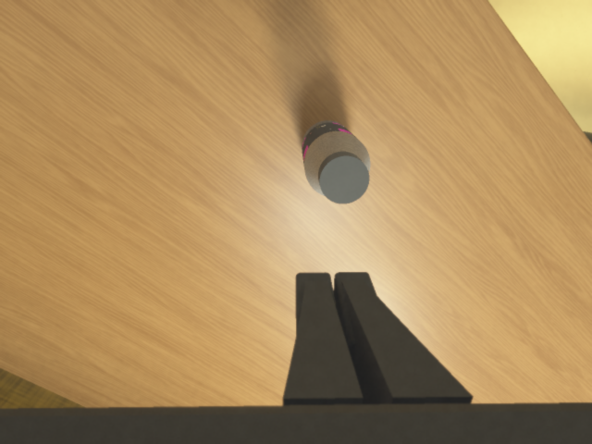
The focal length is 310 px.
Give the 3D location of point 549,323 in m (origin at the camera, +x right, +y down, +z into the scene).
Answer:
(0.302, 0.121, 0.373)

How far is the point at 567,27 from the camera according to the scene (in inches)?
34.37

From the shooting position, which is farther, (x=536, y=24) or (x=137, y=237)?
(x=536, y=24)

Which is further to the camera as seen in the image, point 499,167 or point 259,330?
point 259,330

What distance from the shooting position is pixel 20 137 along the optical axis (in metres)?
0.278

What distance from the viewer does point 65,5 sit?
0.238 meters

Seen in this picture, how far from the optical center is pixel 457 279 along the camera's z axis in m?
0.346

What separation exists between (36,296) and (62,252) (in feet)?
0.239

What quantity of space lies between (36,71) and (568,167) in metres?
0.476

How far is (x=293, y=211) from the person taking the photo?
1.017 ft

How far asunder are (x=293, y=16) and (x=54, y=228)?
302 millimetres

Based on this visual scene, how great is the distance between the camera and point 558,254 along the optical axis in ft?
1.097

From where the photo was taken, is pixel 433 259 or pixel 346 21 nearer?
pixel 346 21

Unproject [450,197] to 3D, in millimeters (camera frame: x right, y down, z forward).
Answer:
(150, -24, 306)

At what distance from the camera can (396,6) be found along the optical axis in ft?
0.789

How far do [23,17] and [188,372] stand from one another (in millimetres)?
391

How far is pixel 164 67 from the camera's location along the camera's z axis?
25.6 cm

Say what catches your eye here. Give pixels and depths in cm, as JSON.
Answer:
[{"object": "bottle", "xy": [335, 162], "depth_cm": 18.4}]
